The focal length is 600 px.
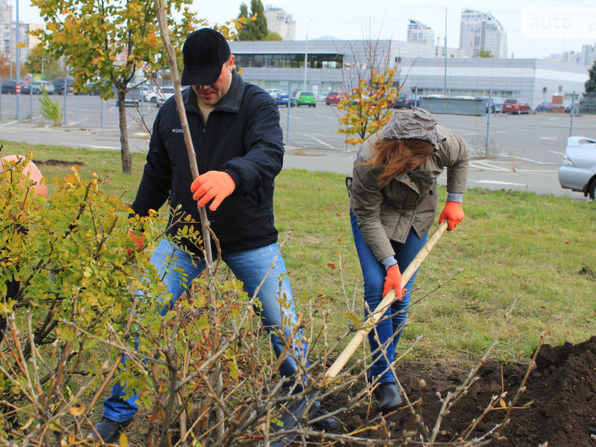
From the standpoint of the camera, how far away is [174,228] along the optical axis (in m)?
2.97

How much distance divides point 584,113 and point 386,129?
3136cm

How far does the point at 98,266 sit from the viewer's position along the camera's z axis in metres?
2.00

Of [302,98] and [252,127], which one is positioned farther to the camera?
[302,98]

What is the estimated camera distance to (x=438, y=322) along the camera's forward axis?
4401 mm

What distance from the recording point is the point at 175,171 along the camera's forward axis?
283 centimetres

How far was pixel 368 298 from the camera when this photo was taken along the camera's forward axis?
326 centimetres

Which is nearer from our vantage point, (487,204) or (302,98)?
(487,204)

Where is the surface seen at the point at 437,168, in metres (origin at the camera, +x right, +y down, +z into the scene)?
(0.75, -0.29, 3.20)

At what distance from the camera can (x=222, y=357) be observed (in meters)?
1.87

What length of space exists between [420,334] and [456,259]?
211 centimetres

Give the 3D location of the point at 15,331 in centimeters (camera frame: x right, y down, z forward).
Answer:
(-70, 27, 147)

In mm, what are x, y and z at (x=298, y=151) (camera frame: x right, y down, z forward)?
(12, -2203, 18266)

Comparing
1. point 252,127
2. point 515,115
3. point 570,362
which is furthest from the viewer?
point 515,115

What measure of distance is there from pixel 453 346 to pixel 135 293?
8.72 feet

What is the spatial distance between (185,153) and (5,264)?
3.22 ft

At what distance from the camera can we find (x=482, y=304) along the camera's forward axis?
187 inches

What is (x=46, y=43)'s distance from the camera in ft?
30.1

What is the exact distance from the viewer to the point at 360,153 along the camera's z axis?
3.14 m

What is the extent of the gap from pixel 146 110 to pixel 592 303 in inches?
847

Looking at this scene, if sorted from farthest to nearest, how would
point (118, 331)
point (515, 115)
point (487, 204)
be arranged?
point (515, 115) → point (487, 204) → point (118, 331)

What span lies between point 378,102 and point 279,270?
7837 millimetres

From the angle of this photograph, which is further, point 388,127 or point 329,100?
point 329,100
